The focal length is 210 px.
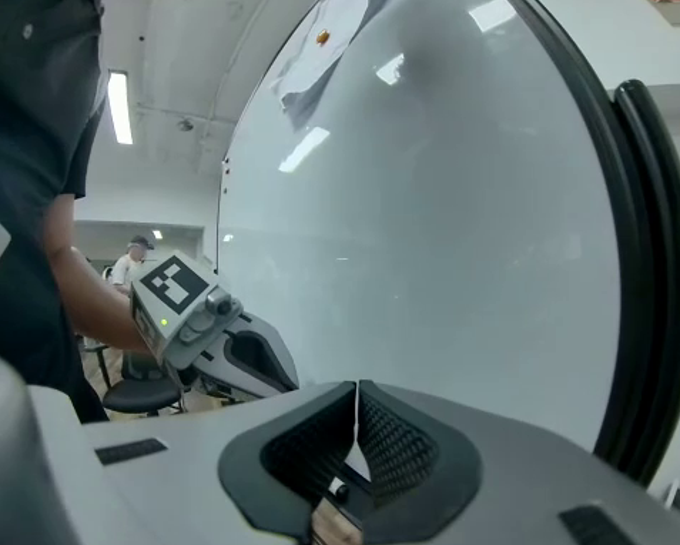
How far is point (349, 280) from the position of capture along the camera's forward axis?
21.2 cm

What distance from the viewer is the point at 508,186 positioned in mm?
99

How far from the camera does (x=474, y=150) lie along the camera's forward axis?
113 mm

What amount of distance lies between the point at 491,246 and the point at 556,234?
0.123 feet

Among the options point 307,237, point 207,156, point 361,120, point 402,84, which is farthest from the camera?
point 207,156

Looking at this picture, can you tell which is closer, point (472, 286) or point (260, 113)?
point (472, 286)

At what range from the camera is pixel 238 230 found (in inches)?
23.77

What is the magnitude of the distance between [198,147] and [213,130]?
47.4 cm

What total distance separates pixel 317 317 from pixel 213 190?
4096 millimetres

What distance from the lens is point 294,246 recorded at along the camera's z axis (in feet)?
1.010

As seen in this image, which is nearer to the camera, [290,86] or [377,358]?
[377,358]

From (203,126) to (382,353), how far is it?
3286mm

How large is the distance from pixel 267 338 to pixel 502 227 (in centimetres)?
24.7

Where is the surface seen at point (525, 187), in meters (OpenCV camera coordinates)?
(0.102, -0.049, 0.092)

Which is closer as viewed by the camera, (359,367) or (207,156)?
(359,367)

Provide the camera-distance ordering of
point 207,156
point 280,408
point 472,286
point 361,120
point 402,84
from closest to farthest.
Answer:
point 280,408
point 472,286
point 402,84
point 361,120
point 207,156

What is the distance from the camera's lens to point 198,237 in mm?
3680

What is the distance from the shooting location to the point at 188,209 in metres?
3.216

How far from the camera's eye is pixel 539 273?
0.088 meters

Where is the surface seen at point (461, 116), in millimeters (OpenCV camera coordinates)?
(81, -109, 117)

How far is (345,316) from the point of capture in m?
0.218

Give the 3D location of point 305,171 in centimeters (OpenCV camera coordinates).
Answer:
(-4.8, -13.7, 28.2)

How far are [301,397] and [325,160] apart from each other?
0.246 metres
